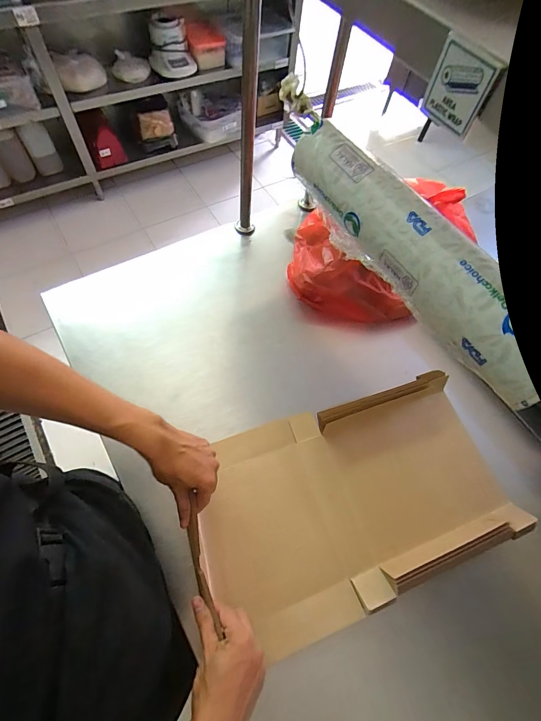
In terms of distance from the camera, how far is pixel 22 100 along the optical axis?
1417 millimetres

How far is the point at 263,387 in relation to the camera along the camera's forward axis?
66.9 cm

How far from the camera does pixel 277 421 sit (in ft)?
2.057

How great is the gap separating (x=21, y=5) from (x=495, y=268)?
68.95 inches

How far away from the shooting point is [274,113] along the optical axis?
200.4cm

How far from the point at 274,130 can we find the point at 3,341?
7.478 ft

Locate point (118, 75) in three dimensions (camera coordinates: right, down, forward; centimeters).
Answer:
(-68.2, -127.8, 152.2)

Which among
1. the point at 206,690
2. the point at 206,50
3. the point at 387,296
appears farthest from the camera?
the point at 206,50

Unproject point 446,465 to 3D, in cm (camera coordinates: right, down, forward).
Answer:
(31.4, 18.8, 60.7)

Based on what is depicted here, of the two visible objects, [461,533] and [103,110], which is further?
[103,110]

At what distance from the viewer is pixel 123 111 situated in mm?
1642

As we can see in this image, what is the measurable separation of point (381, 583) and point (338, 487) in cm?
14.7

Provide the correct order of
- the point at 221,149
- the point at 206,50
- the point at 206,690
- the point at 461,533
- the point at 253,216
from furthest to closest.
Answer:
the point at 221,149 → the point at 206,50 → the point at 253,216 → the point at 461,533 → the point at 206,690

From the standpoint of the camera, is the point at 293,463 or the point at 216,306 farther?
the point at 216,306

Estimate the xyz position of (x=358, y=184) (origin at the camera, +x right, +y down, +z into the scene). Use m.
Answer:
(0.103, -0.206, 0.398)

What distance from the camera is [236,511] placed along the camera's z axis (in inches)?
22.25

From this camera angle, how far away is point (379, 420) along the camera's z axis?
619mm

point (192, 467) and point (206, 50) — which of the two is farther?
point (206, 50)

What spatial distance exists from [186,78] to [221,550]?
6.597ft

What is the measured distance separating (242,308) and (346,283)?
23.1 cm

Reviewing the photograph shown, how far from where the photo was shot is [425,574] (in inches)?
19.47

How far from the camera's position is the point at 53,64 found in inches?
53.73

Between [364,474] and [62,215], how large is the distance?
2084mm
